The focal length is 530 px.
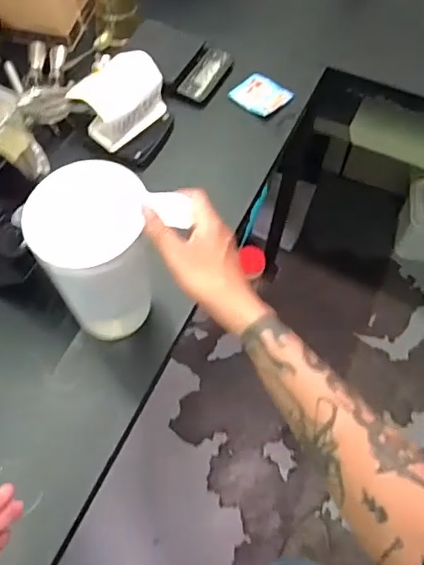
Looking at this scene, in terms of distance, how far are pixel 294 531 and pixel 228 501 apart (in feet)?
0.59

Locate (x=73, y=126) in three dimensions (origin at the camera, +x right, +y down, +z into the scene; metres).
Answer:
(-0.240, -0.271, 0.870)

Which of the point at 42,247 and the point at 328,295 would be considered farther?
the point at 328,295

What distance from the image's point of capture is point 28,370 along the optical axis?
70.1cm

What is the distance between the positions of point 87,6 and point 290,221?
36.17 inches

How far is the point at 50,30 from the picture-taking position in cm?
92.5

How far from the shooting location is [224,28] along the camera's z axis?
41.33 inches

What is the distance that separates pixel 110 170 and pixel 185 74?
0.47 meters

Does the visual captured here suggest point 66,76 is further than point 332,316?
No

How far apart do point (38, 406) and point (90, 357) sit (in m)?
0.09

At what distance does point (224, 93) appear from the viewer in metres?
0.92

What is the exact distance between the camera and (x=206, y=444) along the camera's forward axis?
155.3cm

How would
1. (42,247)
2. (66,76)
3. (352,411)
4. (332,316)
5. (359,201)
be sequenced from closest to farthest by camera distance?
1. (352,411)
2. (42,247)
3. (66,76)
4. (332,316)
5. (359,201)

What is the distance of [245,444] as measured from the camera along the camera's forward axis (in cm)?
153.9

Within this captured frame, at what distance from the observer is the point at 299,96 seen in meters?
0.92

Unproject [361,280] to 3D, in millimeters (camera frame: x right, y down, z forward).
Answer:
(572, -15, 2113)

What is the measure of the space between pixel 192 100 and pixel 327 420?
0.65 meters

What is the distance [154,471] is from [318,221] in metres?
1.14

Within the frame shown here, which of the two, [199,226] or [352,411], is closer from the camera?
[352,411]

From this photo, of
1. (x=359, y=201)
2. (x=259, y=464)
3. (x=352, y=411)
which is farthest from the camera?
(x=359, y=201)

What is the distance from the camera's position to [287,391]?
1.540 feet

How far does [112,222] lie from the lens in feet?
1.72

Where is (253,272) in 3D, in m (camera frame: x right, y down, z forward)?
(0.121, -0.033, 1.599)
